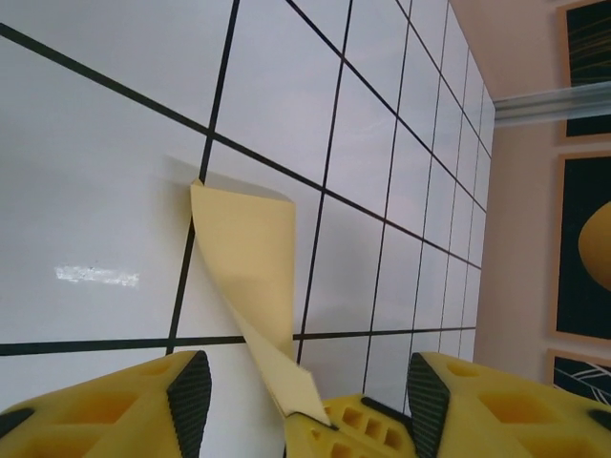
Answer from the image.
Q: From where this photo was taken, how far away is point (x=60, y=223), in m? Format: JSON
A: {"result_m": 0.133}
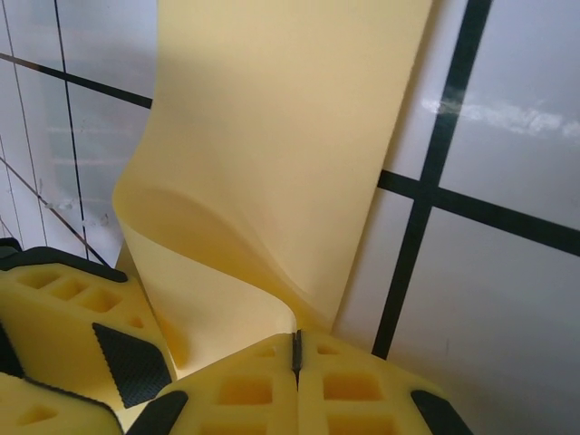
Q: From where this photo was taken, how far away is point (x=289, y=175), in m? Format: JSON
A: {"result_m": 0.094}
